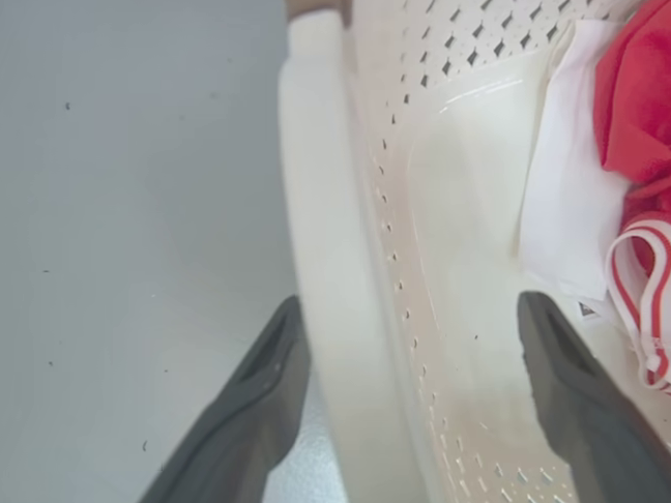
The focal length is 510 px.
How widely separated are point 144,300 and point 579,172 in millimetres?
190

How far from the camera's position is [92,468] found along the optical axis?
226 millimetres

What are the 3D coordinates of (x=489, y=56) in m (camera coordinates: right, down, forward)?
(0.059, -0.076, 0.191)

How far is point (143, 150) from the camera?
0.23 m

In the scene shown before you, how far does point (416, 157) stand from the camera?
0.21 metres

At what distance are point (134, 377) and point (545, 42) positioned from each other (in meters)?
0.22

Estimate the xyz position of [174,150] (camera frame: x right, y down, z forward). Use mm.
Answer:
(-65, -42, 226)

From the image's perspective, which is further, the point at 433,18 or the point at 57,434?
the point at 57,434

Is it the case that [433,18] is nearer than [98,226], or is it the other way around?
[433,18]

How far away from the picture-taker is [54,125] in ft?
0.74

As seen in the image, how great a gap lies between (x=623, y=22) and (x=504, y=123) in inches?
2.49

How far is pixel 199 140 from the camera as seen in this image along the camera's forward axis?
22.5 centimetres

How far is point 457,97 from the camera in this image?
0.20 metres

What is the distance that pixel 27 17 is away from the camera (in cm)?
22.7

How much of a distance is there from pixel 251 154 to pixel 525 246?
0.12 meters

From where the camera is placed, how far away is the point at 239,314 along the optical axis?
0.23m

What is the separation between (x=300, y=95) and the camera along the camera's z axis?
7.4cm

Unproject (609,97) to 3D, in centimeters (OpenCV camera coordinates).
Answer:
(11.0, -6.3, 19.2)

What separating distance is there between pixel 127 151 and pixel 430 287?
136mm

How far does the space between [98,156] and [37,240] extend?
0.04 metres
